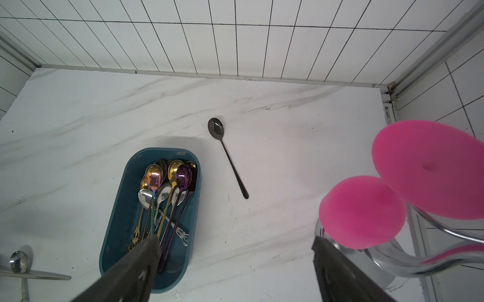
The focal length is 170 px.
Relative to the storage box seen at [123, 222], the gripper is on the right.
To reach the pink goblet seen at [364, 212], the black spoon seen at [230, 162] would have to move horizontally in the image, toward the right.
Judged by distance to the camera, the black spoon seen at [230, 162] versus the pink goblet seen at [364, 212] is farther.
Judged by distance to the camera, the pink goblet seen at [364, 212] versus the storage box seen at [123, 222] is closer.
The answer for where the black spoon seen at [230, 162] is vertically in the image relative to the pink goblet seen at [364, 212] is up.
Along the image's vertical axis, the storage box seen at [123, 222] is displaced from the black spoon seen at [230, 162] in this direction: down.
